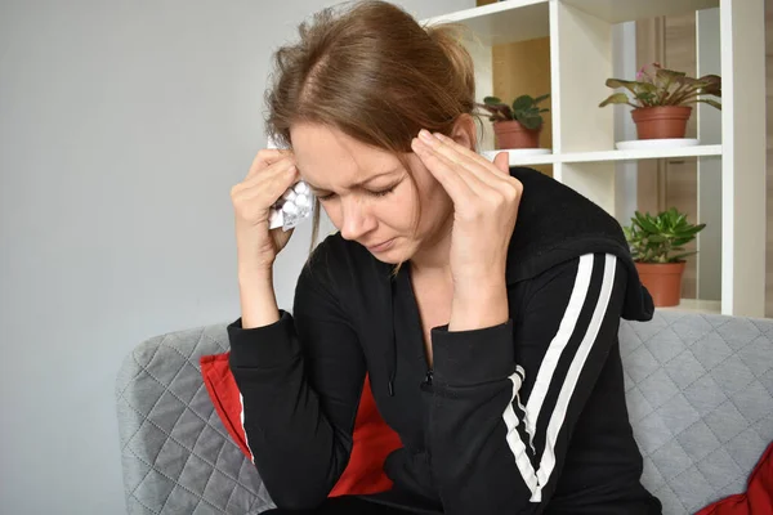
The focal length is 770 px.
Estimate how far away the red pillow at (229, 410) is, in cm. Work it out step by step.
Endpoints: (217, 413), (401, 444)
Physical size ≈ 36.6 cm
Size in the image = √((401 − 217)² + (444 − 413)²) = 187 px
Distance from the camera = focal length × physical size ÷ size in the image = 770 × 36.6 ÷ 187 = 150.7 cm
